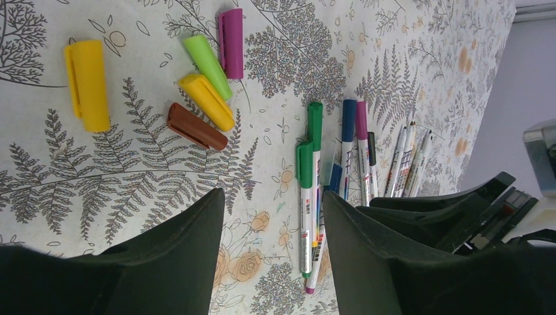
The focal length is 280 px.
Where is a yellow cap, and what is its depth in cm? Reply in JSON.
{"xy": [84, 52], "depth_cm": 12.4}
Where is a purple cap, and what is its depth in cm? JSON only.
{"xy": [362, 105], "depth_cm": 28.1}
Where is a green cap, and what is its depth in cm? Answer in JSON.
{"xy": [315, 106], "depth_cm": 23.6}
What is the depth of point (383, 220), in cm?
24.2
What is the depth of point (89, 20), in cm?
13.1
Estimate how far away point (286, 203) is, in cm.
25.1
